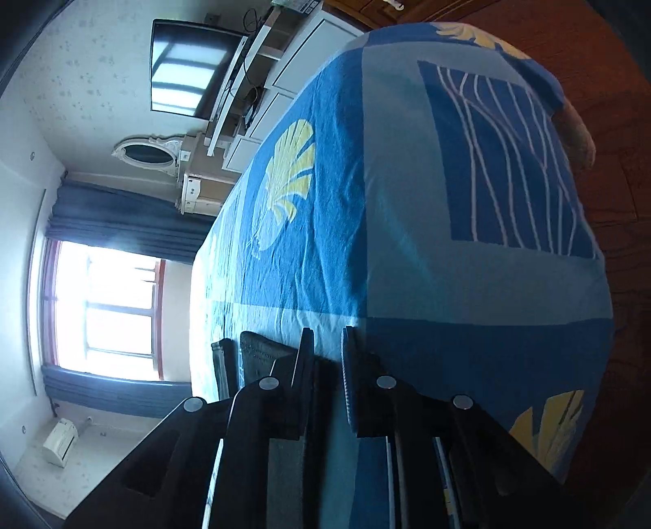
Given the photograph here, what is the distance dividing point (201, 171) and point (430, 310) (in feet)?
7.282

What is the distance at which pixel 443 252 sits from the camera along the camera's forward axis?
3.66 inches

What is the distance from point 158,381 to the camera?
2366 millimetres

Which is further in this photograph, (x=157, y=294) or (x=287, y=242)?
(x=157, y=294)

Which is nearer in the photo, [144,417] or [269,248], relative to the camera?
[269,248]

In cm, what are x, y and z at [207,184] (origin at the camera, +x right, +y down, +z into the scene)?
(-120.1, -89.6, 216.9)

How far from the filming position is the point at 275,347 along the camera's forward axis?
0.180m

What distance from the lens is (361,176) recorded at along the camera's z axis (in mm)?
134

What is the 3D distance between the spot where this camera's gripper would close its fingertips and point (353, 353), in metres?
0.033

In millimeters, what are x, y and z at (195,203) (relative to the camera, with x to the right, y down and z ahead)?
(-1452, -772, 2371)

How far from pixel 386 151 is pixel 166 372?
3.485 meters

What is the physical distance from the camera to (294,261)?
7.17 inches

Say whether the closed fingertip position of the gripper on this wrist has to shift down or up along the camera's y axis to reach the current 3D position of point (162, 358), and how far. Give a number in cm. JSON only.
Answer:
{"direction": "down", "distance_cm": 103.9}

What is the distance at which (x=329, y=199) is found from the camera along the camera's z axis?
154 mm

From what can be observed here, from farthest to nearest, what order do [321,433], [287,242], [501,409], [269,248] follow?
1. [269,248]
2. [287,242]
3. [321,433]
4. [501,409]

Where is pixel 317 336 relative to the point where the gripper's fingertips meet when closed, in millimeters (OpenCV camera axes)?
(-8, 0, 15)

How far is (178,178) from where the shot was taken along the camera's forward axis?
231.8cm

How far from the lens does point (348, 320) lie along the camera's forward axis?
0.125 m

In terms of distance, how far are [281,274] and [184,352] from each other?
3268mm

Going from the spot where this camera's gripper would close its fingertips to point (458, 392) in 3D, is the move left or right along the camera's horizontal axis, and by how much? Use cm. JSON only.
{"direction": "right", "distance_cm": 4.8}

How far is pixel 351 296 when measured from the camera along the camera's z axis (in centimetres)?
12.5

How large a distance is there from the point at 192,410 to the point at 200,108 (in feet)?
6.051

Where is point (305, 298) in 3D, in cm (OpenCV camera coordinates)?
(-1.5, 1.6, 16.1)

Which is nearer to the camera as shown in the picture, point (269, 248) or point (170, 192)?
point (269, 248)

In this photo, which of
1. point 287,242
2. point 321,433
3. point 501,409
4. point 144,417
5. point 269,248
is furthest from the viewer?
point 144,417

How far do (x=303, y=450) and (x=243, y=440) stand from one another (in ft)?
0.329

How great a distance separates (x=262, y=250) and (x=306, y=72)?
1.044 meters
